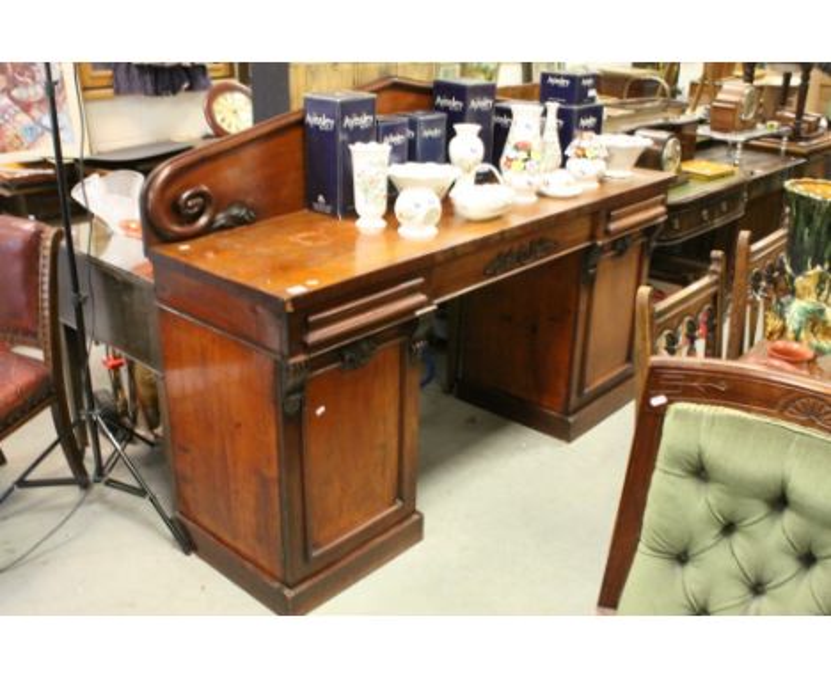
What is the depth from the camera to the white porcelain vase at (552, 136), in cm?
250.2
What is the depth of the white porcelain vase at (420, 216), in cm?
198.9
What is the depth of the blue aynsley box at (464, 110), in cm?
239.3
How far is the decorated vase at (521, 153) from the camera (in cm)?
239.0
